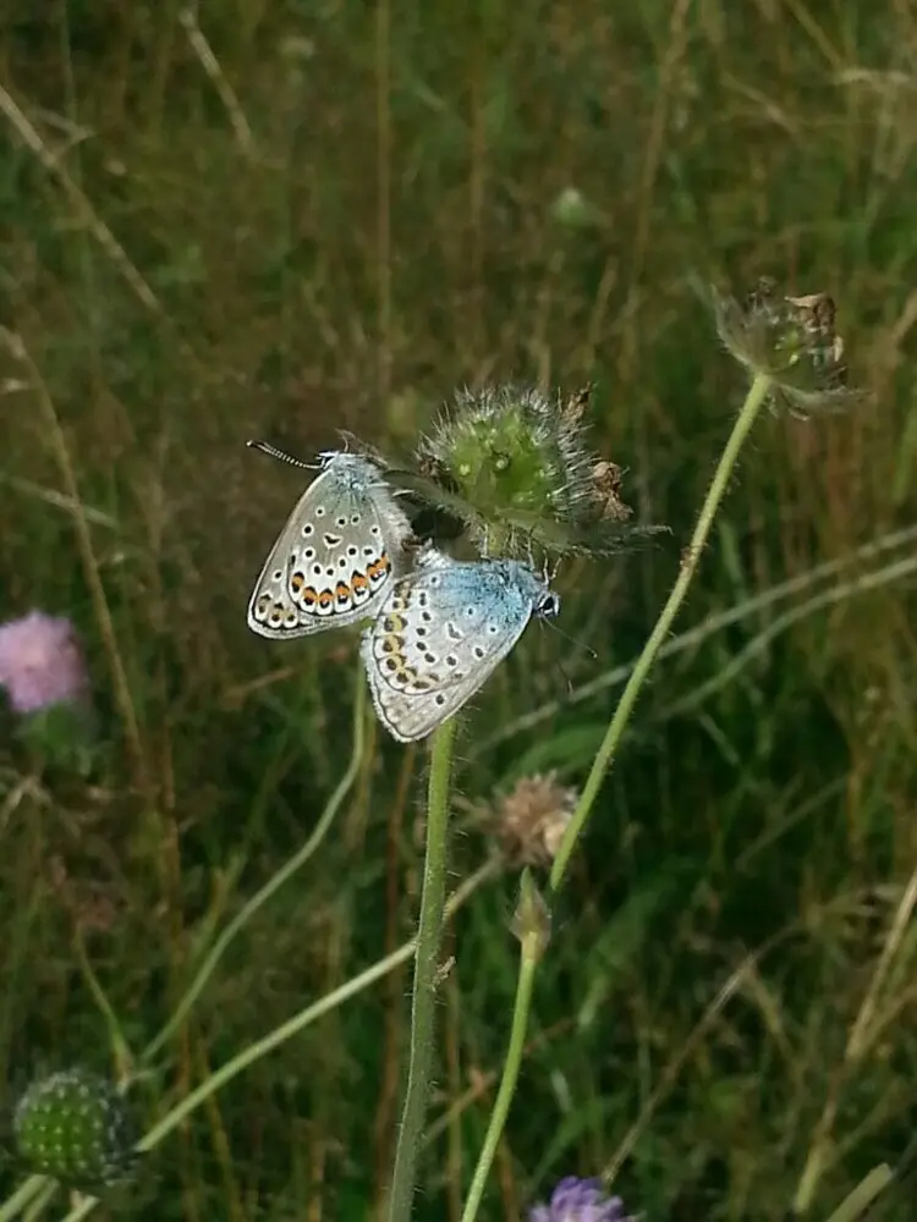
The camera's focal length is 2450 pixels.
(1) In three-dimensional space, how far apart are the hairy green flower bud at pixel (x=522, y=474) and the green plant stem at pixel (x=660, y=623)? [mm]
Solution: 18 mm
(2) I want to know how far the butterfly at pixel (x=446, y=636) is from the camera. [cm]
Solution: 19.1 cm
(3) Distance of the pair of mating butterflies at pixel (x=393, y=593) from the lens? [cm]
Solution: 19.7 cm
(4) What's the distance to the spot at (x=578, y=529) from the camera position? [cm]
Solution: 20.3 cm
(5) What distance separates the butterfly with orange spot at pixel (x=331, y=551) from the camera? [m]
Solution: 0.201 m
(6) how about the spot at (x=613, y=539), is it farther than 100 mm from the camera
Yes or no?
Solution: yes
